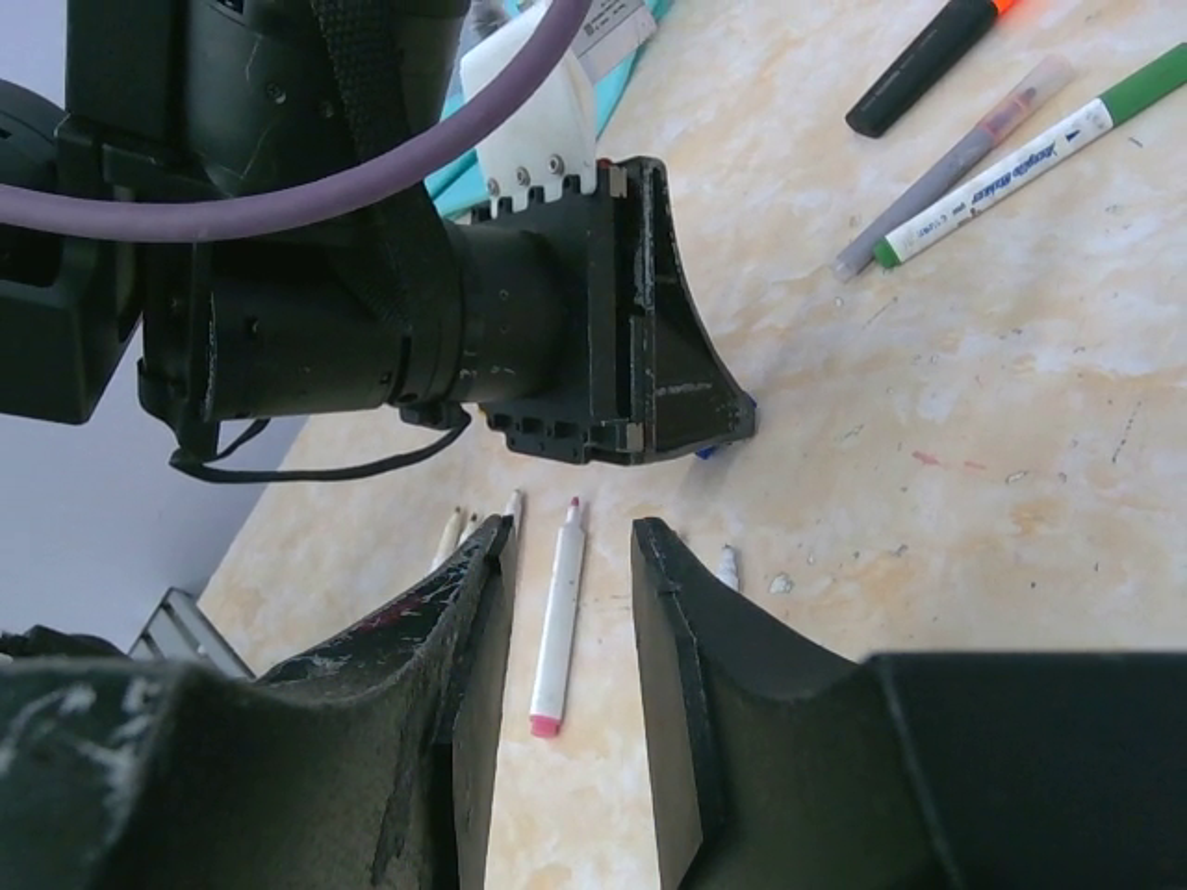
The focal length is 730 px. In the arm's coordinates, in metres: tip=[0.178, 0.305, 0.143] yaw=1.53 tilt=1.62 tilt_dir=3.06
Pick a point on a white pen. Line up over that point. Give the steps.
White pen: pixel (546, 714)
Going straight down, the gripper lands at: (843, 742)
Offset right in the picture ≈ -0.115 m
Offset up in the picture ≈ 0.036 m
Picture right, in the arm's axes = (cos(yaw), sin(yaw)) = (cos(1.53), sin(1.53)) = (0.041, 0.999)
Picture up, in the arm's axes = (-sin(yaw), cos(yaw)) = (-0.999, 0.041)
Move = offset right * picture right + offset up * picture up = -0.115 * (0.041, 0.999) + 0.036 * (-0.999, 0.041) = (-0.041, -0.113) m
Target = tip + move = (0.178, 0.305) + (-0.041, -0.113) = (0.137, 0.192) m
Length of the move = sqrt((-0.041)^2 + (-0.113)^2) = 0.120 m
Already lined up (within 0.02 m)? 0.120 >= 0.02, so no
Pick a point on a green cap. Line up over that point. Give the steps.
Green cap: pixel (1123, 110)
Going straight down, the gripper lands at: (843, 742)
Offset right in the picture ≈ 0.167 m
Offset up in the picture ≈ 0.184 m
Picture right, in the arm's axes = (cos(yaw), sin(yaw)) = (cos(1.53), sin(1.53)) = (0.041, 0.999)
Picture up, in the arm's axes = (-sin(yaw), cos(yaw)) = (-0.999, 0.041)
Move = offset right * picture right + offset up * picture up = 0.167 * (0.041, 0.999) + 0.184 * (-0.999, 0.041) = (-0.177, 0.174) m
Target = tip + move = (0.178, 0.305) + (-0.177, 0.174) = (0.001, 0.479) m
Length of the move = sqrt((-0.177)^2 + 0.174^2) = 0.248 m
Already lined up (within 0.02 m)? 0.248 >= 0.02, so no
